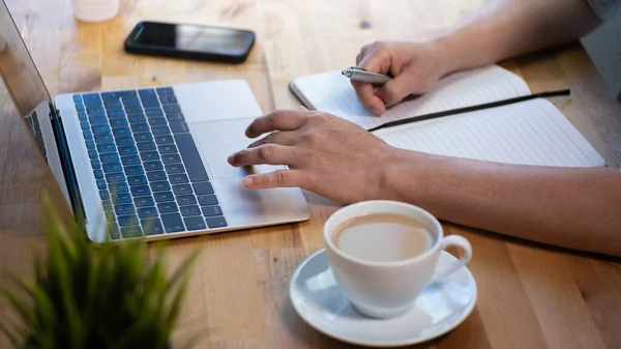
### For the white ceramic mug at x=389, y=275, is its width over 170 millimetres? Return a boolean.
false

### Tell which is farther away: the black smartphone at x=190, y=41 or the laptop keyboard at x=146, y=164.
the black smartphone

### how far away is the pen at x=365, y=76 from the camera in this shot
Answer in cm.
about 134.3 centimetres

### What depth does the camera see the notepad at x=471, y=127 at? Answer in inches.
about 51.0 inches

